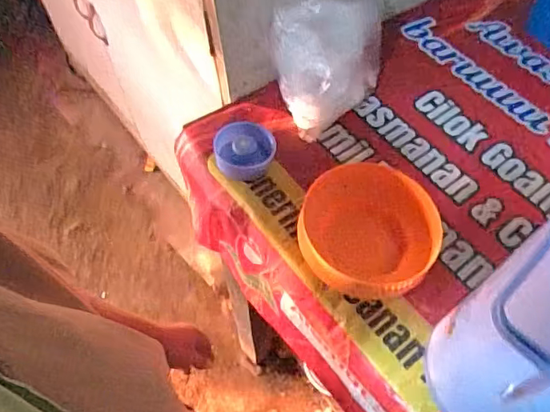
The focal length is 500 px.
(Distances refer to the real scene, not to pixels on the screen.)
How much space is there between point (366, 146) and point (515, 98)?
0.249 metres

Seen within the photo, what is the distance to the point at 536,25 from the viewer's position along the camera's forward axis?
0.824 m

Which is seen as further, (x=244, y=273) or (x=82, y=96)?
(x=82, y=96)

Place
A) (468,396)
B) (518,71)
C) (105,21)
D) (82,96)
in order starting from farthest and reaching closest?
1. (82,96)
2. (105,21)
3. (518,71)
4. (468,396)

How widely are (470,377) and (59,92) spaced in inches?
73.72

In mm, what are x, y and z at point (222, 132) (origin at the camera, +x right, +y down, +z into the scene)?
(-67, -95, 648)

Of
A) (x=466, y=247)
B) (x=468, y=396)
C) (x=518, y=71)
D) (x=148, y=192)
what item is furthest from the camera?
(x=148, y=192)

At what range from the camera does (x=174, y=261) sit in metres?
1.486

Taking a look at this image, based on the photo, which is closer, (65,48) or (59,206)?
(59,206)

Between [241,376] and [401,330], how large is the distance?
829 millimetres

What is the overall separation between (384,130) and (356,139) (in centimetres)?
4.4

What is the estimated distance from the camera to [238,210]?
61.6 centimetres

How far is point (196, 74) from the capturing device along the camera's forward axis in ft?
2.626

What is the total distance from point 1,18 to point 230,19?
175.9 cm

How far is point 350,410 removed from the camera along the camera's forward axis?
24.04 inches

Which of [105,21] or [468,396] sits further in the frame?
[105,21]

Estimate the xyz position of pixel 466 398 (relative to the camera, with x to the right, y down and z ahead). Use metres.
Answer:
(0.175, 0.177, 0.466)

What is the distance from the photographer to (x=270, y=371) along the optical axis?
1.281 meters

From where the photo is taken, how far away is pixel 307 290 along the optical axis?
0.565 meters

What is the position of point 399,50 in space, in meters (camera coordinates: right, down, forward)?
(0.194, -0.243, 0.783)

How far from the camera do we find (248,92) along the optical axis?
703mm

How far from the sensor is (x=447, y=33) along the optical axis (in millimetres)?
812

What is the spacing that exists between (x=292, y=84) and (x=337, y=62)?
0.215 feet
